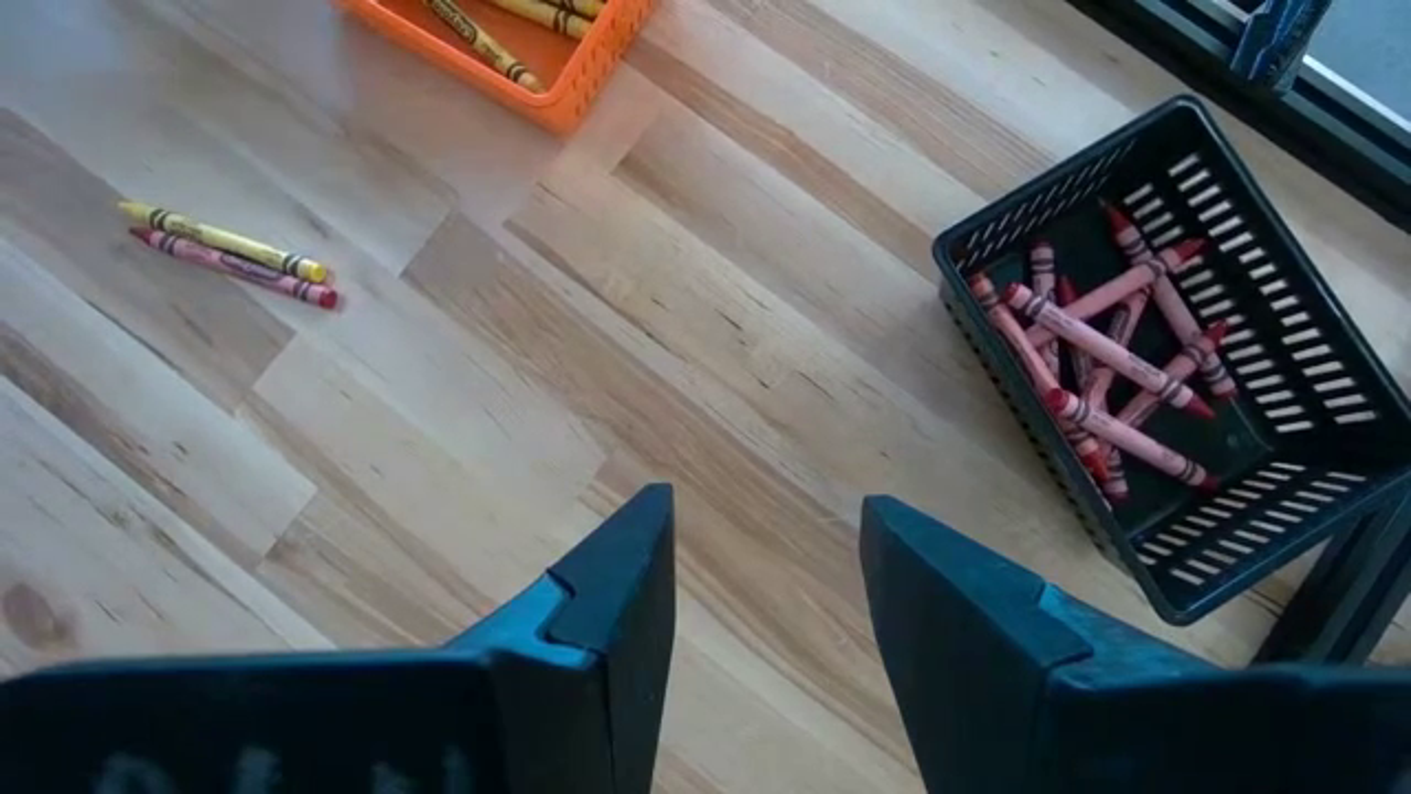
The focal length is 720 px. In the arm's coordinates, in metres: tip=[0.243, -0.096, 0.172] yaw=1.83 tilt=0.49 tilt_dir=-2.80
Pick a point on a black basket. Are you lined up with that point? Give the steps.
Black basket: at (1306, 444)
Going straight down, the gripper lands at: (763, 500)
Gap right in the picture ≈ 0.212 m
Gap up in the picture ≈ 0.022 m
Picture right, in the arm's axes = (cos(yaw), sin(yaw)) = (cos(1.83), sin(1.83)) = (-0.256, 0.967)
Picture up, in the arm's axes = (-sin(yaw), cos(yaw)) = (-0.967, -0.256)
Move = gap right × picture right + gap up × picture up = 0.212 × (-0.256, 0.967) + 0.022 × (-0.967, -0.256) = (-0.076, 0.199) m
New position = tip + move = (0.243, -0.096) + (-0.076, 0.199) = (0.167, 0.103) m
Length of the move = √((-0.076)² + 0.199²) = 0.213 m
Lined up (within 0.02 m)? 0.213 ≥ 0.02, so no
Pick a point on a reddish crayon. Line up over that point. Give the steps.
Reddish crayon: at (1070, 409)
Going straight down, the gripper lands at: (763, 500)
Gap right in the picture ≈ 0.112 m
Gap up in the picture ≈ 0.033 m
Picture right, in the arm's axes = (cos(yaw), sin(yaw)) = (cos(1.83), sin(1.83)) = (-0.256, 0.967)
Picture up, in the arm's axes = (-sin(yaw), cos(yaw)) = (-0.967, -0.256)
Move = gap right × picture right + gap up × picture up = 0.112 × (-0.256, 0.967) + 0.033 × (-0.967, -0.256) = (-0.061, 0.100) m
New position = tip + move = (0.243, -0.096) + (-0.061, 0.100) = (0.182, 0.004) m
Length of the move = √((-0.061)² + 0.100²) = 0.117 m
Lined up already (within 0.02 m)? 0.117 ≥ 0.02, so no
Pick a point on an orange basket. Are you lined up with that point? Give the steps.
Orange basket: at (545, 45)
Going straight down, the gripper lands at: (763, 500)
Gap right in the picture ≈ -0.094 m
Gap up in the picture ≈ 0.196 m
Picture right, in the arm's axes = (cos(yaw), sin(yaw)) = (cos(1.83), sin(1.83)) = (-0.256, 0.967)
Picture up, in the arm's axes = (-sin(yaw), cos(yaw)) = (-0.967, -0.256)
Move = gap right × picture right + gap up × picture up = -0.094 × (-0.256, 0.967) + 0.196 × (-0.967, -0.256) = (-0.165, -0.141) m
New position = tip + move = (0.243, -0.096) + (-0.165, -0.141) = (0.078, -0.237) m
Length of the move = √((-0.165)² + (-0.141)²) = 0.217 m
Lined up (within 0.02 m)? 0.217 ≥ 0.02, so no
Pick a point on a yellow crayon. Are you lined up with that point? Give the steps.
Yellow crayon: at (148, 217)
Going straight down, the gripper lands at: (763, 500)
Gap right in the picture ≈ -0.260 m
Gap up in the picture ≈ 0.116 m
Picture right, in the arm's axes = (cos(yaw), sin(yaw)) = (cos(1.83), sin(1.83)) = (-0.256, 0.967)
Picture up, in the arm's axes = (-sin(yaw), cos(yaw)) = (-0.967, -0.256)
Move = gap right × picture right + gap up × picture up = -0.260 × (-0.256, 0.967) + 0.116 × (-0.967, -0.256) = (-0.046, -0.281) m
New position = tip + move = (0.243, -0.096) + (-0.046, -0.281) = (0.197, -0.377) m
Length of the move = √((-0.046)² + (-0.281)²) = 0.285 m
Lined up (within 0.02 m)? 0.285 ≥ 0.02, so no
